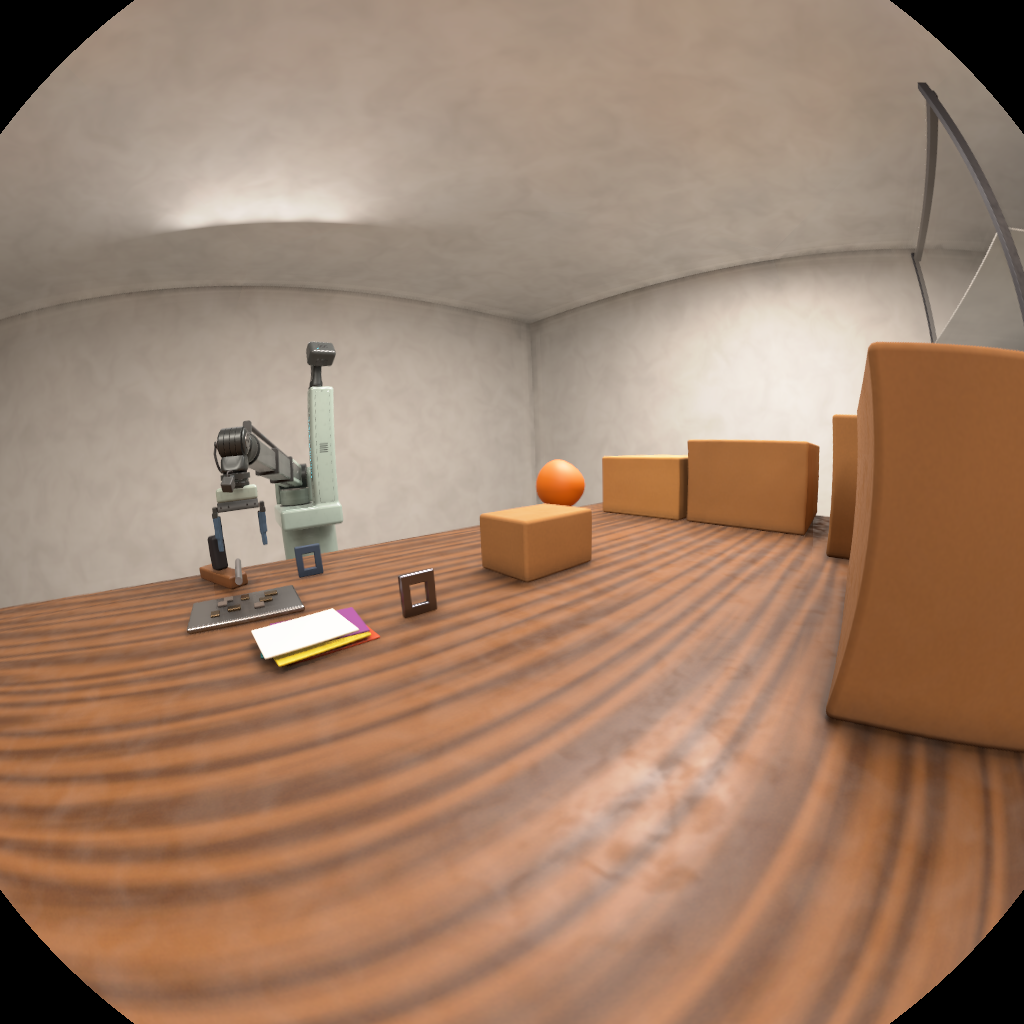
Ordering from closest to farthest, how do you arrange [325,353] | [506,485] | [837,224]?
[325,353]
[837,224]
[506,485]

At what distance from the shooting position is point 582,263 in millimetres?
3452

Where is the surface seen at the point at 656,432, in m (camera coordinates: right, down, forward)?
(1.700, -0.935, 4.231)

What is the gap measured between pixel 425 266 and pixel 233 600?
3949 millimetres

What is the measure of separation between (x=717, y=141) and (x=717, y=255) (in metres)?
1.769

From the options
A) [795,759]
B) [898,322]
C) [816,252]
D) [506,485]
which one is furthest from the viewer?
[506,485]

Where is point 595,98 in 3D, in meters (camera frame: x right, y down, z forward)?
(0.461, -2.285, 1.187)

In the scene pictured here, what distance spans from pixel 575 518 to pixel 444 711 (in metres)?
0.514

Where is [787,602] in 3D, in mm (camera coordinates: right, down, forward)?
(457, 150, 510)

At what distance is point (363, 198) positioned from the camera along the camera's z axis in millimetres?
2054

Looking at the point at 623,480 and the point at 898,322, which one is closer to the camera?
the point at 623,480

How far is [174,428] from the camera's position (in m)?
2.694

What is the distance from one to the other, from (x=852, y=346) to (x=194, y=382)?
638.6 centimetres

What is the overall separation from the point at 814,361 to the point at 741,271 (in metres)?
1.252

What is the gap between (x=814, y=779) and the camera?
180mm

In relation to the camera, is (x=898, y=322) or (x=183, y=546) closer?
(x=898, y=322)

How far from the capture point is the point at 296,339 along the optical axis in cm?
342.0

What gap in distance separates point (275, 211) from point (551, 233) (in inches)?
93.97

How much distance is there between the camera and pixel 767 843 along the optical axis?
14.3cm

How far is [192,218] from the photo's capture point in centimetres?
155.2

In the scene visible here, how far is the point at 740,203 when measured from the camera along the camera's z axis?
1960 mm

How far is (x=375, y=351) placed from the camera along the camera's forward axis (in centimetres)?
404.6

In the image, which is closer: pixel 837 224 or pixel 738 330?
pixel 837 224
